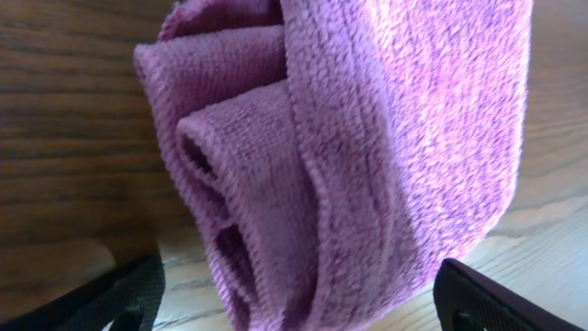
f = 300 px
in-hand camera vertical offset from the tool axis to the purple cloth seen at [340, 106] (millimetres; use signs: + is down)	-51
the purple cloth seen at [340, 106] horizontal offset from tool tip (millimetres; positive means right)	13
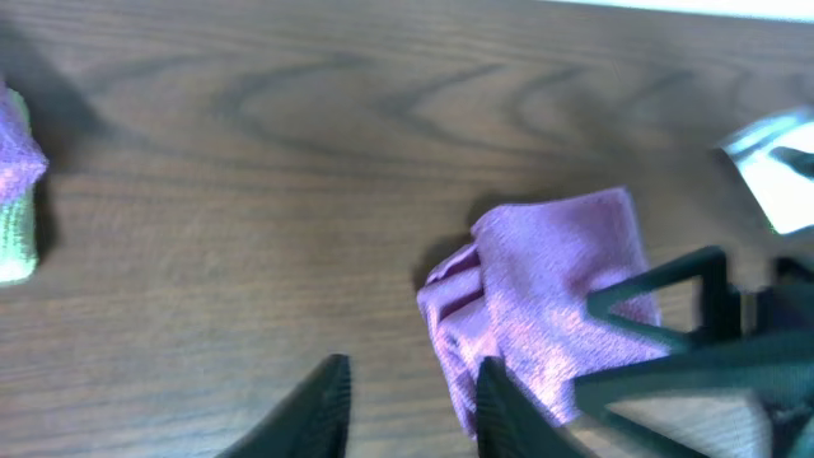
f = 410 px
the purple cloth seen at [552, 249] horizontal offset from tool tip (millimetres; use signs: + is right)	93
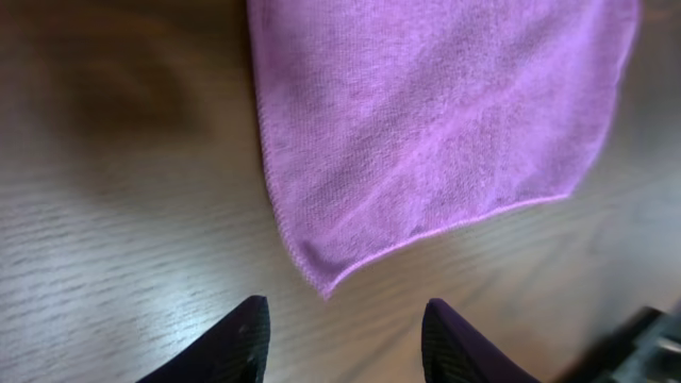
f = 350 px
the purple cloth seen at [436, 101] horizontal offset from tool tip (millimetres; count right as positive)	51
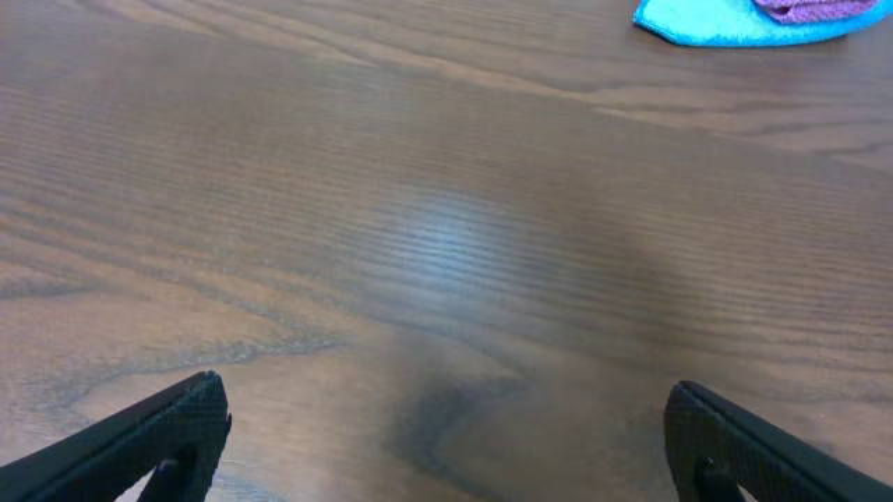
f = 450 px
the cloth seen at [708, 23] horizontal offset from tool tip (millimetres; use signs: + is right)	191
